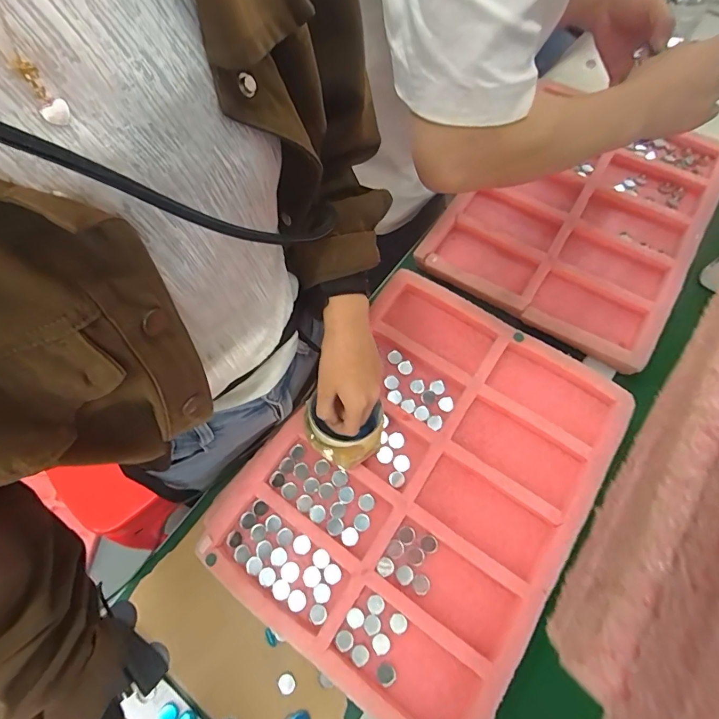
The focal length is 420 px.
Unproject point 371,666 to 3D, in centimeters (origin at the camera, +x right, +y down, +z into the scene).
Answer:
(1.2, 30.5, 42.9)

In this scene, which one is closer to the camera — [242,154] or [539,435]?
[242,154]

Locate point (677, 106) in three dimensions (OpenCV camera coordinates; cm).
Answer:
(32.6, -26.0, 43.4)

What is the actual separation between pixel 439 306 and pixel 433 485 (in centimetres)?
22.7

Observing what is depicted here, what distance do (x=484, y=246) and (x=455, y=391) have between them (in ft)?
0.805

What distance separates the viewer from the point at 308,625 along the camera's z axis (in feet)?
1.428

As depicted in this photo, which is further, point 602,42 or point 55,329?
point 602,42

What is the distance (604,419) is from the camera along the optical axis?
1.624 ft

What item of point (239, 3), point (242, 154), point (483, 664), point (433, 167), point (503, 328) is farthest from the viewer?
point (503, 328)

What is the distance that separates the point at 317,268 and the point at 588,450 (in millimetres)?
361

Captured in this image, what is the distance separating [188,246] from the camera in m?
0.224

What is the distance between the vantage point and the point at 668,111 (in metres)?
0.434

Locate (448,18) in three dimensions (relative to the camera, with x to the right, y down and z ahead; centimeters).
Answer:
(6.1, -23.3, 28.5)

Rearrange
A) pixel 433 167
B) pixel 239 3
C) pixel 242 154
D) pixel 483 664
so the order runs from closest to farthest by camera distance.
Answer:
pixel 239 3 < pixel 242 154 < pixel 433 167 < pixel 483 664

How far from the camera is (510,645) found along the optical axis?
16.63 inches

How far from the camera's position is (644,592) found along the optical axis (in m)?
0.072

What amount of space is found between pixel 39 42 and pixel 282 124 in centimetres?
10.9

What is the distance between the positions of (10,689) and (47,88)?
349mm

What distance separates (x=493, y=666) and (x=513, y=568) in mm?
90

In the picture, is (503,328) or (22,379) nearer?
(22,379)

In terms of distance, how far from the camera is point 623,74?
51.8cm

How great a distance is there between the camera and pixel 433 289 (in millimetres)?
560

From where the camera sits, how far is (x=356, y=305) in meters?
0.393
